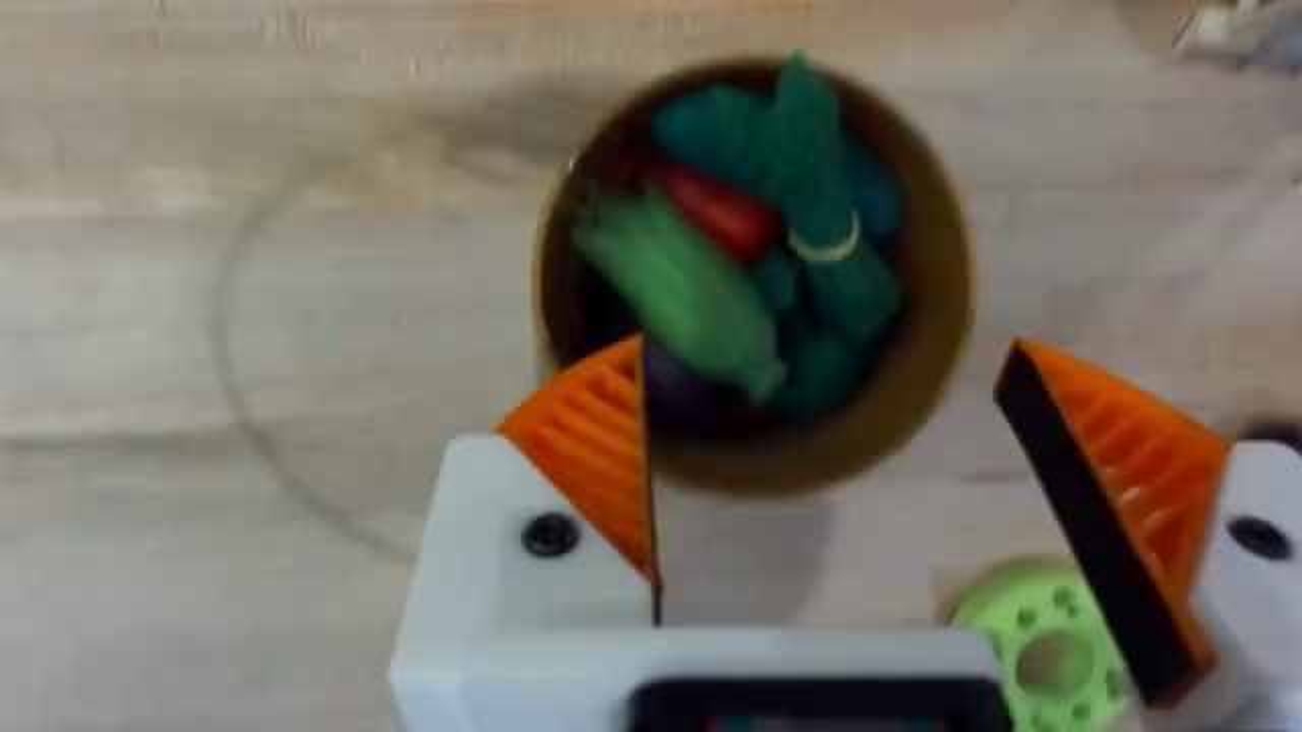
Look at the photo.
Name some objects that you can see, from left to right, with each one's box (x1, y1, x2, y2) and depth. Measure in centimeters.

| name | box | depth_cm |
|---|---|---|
| brown bowl | [535, 59, 972, 492] | 25.8 |
| teal cloth bundle | [572, 191, 785, 403] | 24.6 |
| purple toy eggplant | [643, 340, 753, 437] | 26.5 |
| red toy pepper | [651, 161, 783, 266] | 25.9 |
| teal cloth bundle | [653, 55, 903, 417] | 26.4 |
| light green plastic wheel | [952, 565, 1127, 732] | 34.4 |

